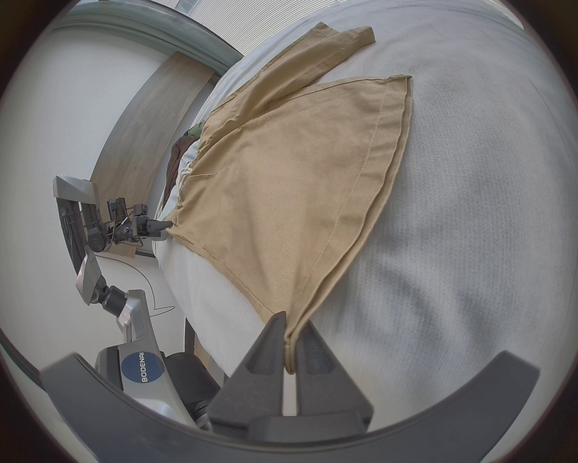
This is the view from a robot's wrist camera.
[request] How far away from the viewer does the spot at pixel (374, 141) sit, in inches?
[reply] Roughly 3.9 inches
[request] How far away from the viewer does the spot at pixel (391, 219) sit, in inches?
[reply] Roughly 3.4 inches
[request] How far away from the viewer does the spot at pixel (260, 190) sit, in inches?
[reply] Roughly 6.5 inches
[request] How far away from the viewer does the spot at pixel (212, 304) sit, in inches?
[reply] Roughly 7.8 inches
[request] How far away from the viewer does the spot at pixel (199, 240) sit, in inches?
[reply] Roughly 9.5 inches
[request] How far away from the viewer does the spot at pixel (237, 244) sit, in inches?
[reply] Roughly 7.0 inches
